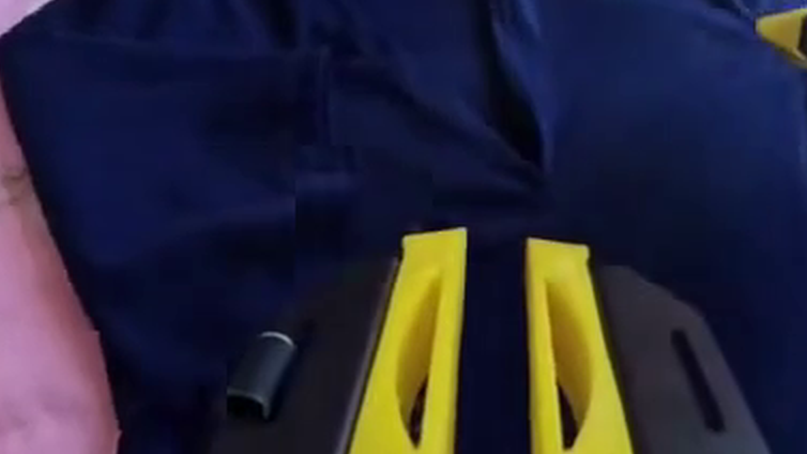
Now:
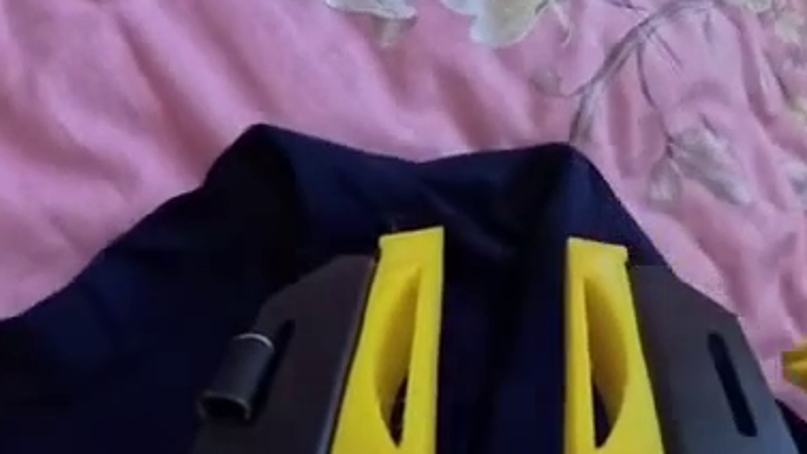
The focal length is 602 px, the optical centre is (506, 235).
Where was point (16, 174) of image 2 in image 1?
out of view
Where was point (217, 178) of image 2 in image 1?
out of view
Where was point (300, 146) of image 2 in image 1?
out of view
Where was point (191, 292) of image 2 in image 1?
out of view
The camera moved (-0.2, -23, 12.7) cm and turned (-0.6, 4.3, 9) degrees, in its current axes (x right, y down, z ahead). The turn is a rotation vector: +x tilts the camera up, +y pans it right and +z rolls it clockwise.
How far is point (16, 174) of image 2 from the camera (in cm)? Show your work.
In image 1: out of view, so can't triangulate
Depth by eye ≈ 17.7 cm
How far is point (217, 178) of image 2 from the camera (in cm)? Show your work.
In image 1: out of view, so can't triangulate
Depth by eye ≈ 20.0 cm
